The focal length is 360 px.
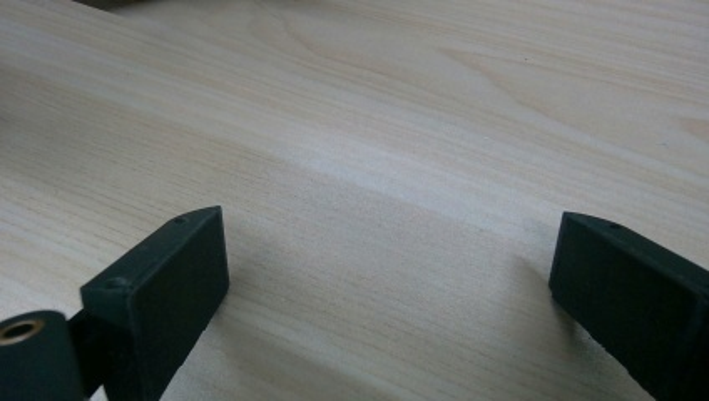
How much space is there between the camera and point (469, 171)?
0.101 m

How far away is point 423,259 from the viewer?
0.089 m

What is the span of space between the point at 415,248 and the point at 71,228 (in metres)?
0.088

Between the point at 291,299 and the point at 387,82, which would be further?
the point at 387,82

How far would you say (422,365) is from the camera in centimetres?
7.8

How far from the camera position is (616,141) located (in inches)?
4.12

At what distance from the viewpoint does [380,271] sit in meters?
0.088

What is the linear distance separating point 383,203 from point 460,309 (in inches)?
1.27

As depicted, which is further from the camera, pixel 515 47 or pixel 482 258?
pixel 515 47

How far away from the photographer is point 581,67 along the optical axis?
11.9 centimetres

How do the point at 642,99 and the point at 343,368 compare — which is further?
the point at 642,99

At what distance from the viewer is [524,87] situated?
4.51 inches

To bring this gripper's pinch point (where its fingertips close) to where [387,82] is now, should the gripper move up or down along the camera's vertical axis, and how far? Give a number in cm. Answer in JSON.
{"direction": "up", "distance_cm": 4.4}

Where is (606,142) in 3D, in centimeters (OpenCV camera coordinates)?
(7.3, -1.7, 10.5)

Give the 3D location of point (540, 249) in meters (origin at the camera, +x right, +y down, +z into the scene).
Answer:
(0.046, 0.012, 0.090)

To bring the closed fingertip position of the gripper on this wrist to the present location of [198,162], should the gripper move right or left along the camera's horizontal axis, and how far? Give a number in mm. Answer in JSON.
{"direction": "left", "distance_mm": 53}

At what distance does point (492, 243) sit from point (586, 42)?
0.284 feet

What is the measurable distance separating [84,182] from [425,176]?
0.094 meters

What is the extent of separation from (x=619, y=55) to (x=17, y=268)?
18.6cm

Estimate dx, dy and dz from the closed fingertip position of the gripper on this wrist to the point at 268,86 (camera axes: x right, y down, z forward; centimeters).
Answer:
(-3.6, -4.3, 0.3)

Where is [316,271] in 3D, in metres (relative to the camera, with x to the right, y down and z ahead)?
(-0.009, 0.017, 0.088)

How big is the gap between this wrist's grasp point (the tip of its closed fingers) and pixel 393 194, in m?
0.017

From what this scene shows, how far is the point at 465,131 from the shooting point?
0.107 meters

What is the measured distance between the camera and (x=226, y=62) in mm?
120

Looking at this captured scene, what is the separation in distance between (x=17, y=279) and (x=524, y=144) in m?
0.136
